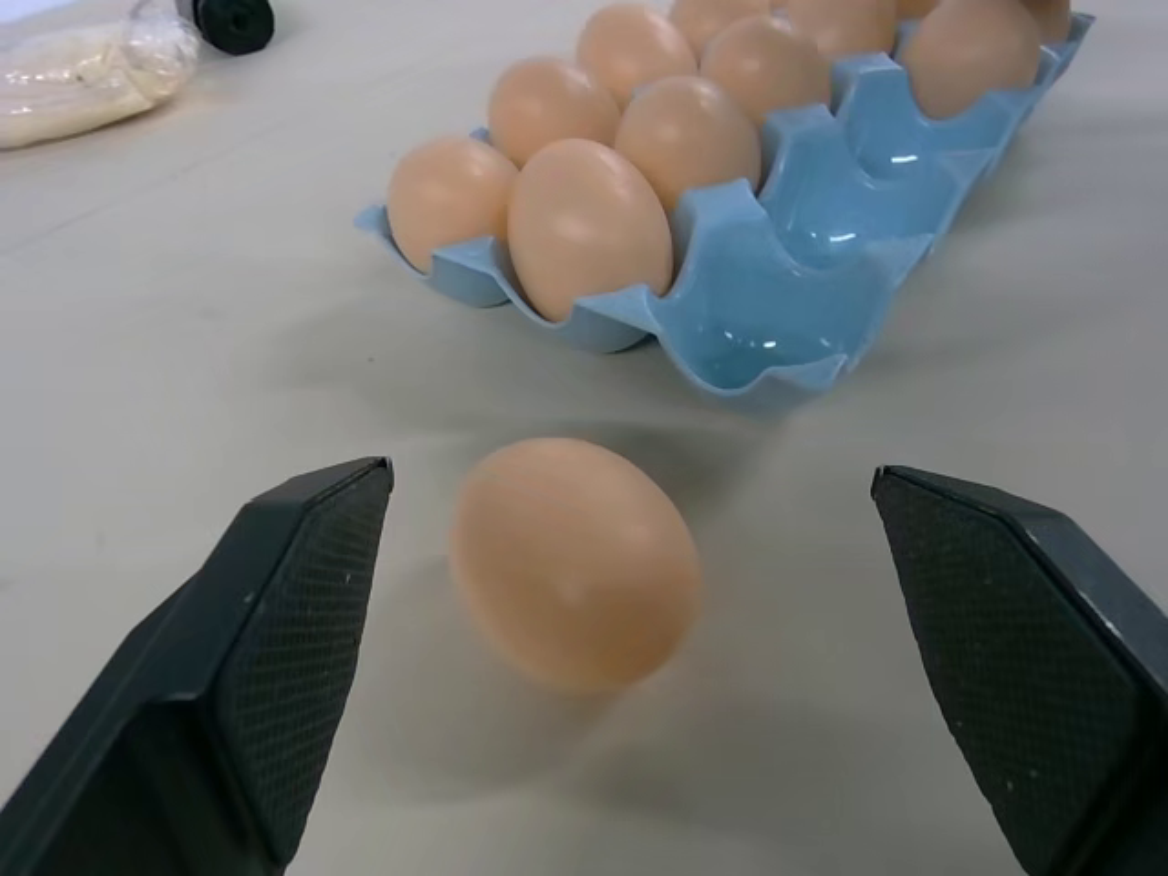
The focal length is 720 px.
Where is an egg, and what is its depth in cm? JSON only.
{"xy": [573, 555], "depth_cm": 11.1}
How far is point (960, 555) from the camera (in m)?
0.08
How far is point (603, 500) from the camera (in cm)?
11.6
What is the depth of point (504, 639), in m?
0.11
